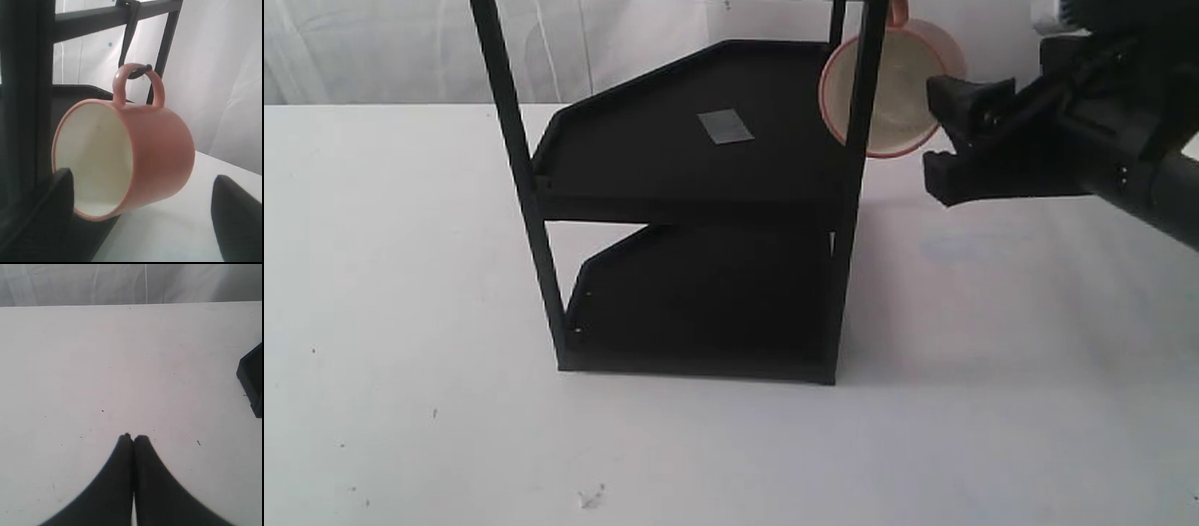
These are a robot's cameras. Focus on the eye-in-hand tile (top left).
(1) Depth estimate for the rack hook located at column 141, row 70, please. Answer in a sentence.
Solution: The camera is separated from the rack hook located at column 141, row 70 by 0.195 m.
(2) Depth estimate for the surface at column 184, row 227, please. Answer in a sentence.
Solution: The camera is separated from the surface at column 184, row 227 by 0.434 m.
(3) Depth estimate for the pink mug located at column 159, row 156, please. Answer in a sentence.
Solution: The camera is separated from the pink mug located at column 159, row 156 by 0.191 m.
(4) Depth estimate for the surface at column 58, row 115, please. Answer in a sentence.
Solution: The camera is separated from the surface at column 58, row 115 by 0.324 m.
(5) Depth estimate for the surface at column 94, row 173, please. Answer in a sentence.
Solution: The camera is separated from the surface at column 94, row 173 by 0.202 m.
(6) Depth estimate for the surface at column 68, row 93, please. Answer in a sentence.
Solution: The camera is separated from the surface at column 68, row 93 by 0.366 m.
